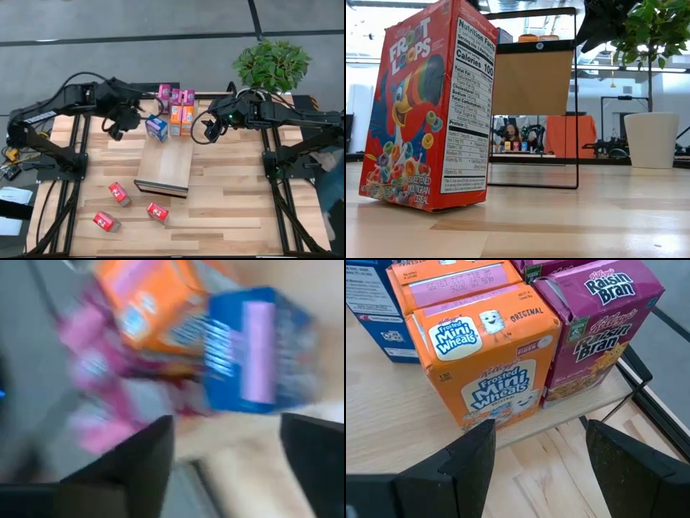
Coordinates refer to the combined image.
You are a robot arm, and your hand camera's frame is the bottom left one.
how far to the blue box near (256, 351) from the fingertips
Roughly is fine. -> About 7cm.
